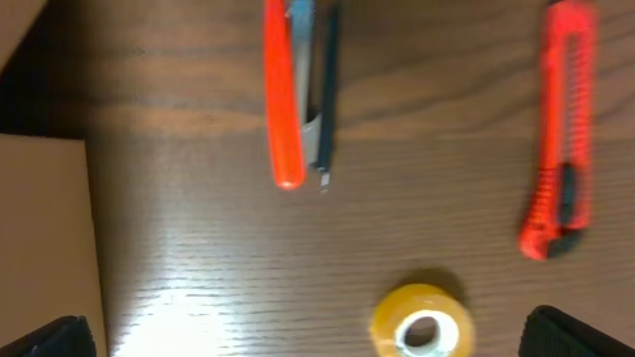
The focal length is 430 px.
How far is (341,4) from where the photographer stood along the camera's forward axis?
24.2 centimetres

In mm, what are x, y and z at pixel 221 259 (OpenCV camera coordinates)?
(-56, 48, 245)

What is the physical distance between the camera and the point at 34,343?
0.239ft

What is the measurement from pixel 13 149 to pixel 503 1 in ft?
0.857

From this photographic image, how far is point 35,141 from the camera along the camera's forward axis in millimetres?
182

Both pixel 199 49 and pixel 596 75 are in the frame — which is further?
pixel 596 75

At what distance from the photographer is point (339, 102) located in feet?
0.806

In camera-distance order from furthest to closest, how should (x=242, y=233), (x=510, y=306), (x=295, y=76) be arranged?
(x=510, y=306) → (x=242, y=233) → (x=295, y=76)

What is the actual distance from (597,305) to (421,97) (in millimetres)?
172

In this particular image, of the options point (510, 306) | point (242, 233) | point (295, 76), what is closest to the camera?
point (295, 76)

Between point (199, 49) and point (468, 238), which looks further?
point (468, 238)

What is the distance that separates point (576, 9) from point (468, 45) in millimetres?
61

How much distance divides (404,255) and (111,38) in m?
0.209

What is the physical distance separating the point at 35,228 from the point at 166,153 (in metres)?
0.080

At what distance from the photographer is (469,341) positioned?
24.5cm

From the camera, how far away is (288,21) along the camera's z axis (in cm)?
22.2

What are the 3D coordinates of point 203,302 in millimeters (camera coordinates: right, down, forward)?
(-68, 74, 245)

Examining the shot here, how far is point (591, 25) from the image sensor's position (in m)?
0.249

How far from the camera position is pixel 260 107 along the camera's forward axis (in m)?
0.241

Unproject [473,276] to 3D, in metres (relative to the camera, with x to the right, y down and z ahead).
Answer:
(0.095, 0.060, 0.261)

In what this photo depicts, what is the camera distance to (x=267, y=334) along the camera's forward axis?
0.251 m

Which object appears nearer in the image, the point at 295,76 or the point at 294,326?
the point at 295,76

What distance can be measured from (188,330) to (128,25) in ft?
0.584
